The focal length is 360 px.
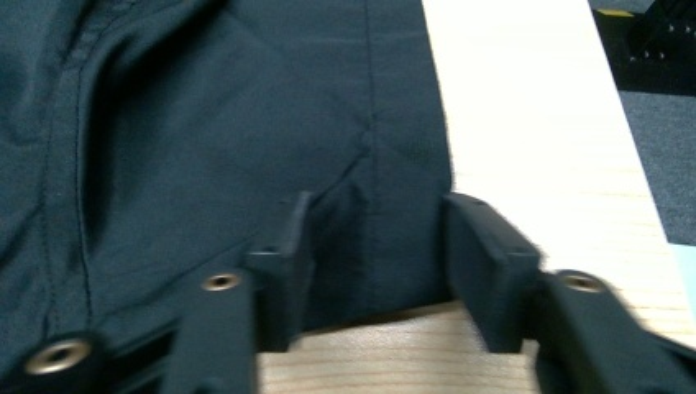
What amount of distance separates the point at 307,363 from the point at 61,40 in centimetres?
13.1

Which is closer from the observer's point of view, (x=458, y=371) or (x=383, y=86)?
(x=458, y=371)

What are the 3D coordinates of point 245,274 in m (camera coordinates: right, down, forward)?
(-0.019, 0.015, 0.068)

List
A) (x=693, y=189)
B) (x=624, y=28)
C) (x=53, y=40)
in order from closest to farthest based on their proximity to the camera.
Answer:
(x=53, y=40) < (x=693, y=189) < (x=624, y=28)

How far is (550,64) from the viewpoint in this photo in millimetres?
145

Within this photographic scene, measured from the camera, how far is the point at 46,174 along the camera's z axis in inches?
3.85

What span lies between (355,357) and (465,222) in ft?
0.160

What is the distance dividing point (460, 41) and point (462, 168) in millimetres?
64

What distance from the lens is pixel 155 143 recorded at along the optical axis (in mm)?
112

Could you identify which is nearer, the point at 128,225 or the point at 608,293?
the point at 608,293

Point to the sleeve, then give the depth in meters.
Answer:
(386, 164), 0.103 meters

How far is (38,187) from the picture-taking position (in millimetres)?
97

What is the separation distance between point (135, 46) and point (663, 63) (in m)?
1.306

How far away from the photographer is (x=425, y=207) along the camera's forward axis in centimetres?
9.8

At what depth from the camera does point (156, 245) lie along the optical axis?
3.75 inches

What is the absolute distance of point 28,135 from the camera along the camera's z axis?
4.03 inches

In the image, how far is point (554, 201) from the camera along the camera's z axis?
118mm

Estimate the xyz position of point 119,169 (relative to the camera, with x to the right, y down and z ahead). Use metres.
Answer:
(-0.068, -0.008, 0.106)
